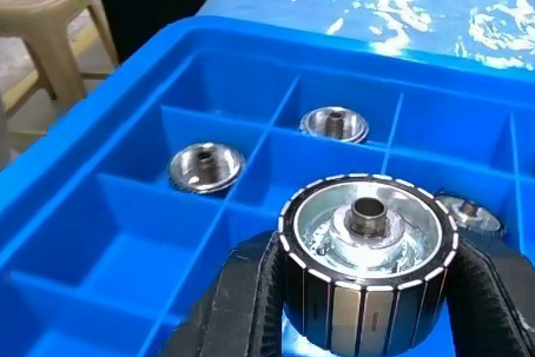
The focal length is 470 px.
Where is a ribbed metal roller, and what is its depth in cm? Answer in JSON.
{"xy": [368, 240], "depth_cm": 8.6}
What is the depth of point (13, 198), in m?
0.152
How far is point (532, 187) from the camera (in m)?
0.195
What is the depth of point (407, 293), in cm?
7.8
